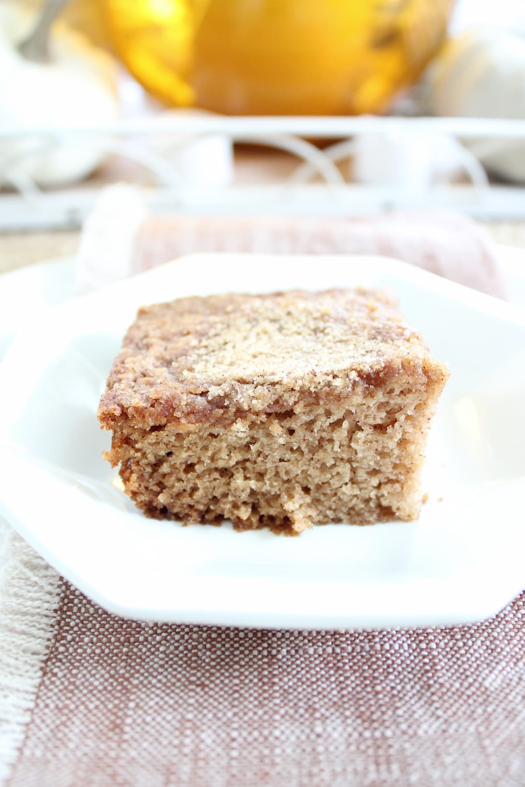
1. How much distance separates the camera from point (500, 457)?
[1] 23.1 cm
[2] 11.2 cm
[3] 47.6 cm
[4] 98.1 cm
[1]
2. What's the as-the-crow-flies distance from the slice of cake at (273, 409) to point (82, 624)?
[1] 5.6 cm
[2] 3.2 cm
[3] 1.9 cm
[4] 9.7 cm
[1]
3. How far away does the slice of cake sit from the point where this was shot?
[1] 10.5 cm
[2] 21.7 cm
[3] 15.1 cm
[2]
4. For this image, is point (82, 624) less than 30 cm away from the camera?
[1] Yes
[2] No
[1]
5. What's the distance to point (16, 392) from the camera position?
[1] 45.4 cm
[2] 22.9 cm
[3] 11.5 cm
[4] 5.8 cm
[2]
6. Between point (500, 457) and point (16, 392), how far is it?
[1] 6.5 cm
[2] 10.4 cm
[2]
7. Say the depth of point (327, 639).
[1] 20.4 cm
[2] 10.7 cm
[1]
